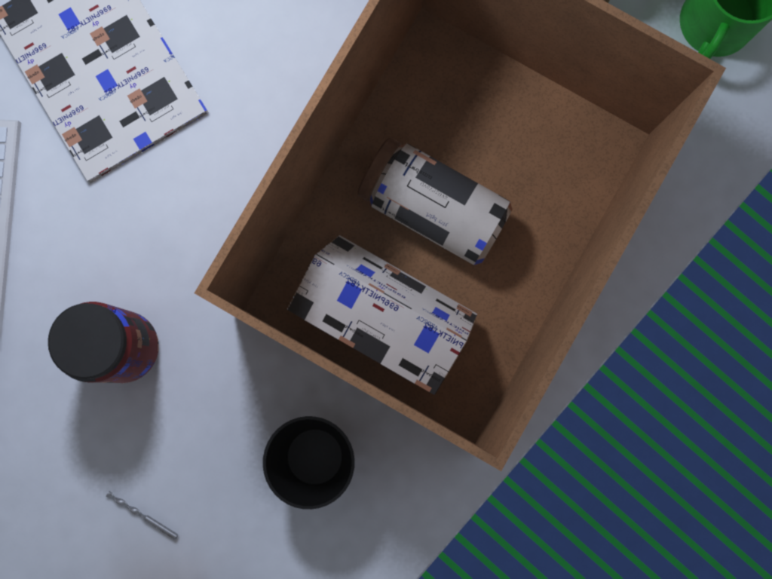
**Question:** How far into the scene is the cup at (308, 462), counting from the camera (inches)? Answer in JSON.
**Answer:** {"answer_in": 41.3}

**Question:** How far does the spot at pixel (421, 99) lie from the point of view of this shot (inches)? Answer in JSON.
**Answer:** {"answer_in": 42.8}

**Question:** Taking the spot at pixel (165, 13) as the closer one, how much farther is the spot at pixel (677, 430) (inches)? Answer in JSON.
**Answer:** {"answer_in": 27.0}

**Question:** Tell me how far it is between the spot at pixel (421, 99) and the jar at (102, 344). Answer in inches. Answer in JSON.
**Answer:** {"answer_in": 16.8}

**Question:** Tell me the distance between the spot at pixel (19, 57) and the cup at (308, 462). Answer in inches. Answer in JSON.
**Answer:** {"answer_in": 21.2}

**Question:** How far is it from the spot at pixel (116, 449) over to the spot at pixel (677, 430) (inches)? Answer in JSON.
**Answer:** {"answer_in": 43.1}

